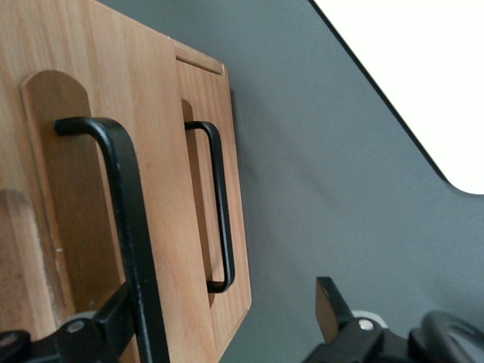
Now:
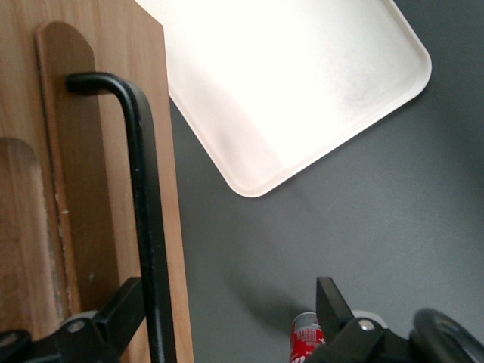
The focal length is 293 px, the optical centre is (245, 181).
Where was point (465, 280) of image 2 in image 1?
out of view
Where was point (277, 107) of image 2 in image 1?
out of view
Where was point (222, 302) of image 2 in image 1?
[419, 312]
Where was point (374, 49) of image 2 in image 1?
out of view
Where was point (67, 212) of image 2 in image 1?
moved
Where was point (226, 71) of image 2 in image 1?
[446, 38]
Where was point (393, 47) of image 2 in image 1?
out of view
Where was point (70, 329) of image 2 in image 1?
on the gripper
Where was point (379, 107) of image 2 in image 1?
out of view
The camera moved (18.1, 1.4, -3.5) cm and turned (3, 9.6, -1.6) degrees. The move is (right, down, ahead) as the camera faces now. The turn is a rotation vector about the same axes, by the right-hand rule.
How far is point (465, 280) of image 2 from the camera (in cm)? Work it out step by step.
Match in image 1: out of view, so can't triangulate
Depth ≈ 34.5 cm
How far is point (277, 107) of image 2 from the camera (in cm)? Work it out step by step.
Match in image 1: out of view, so can't triangulate
Depth ≈ 36.2 cm
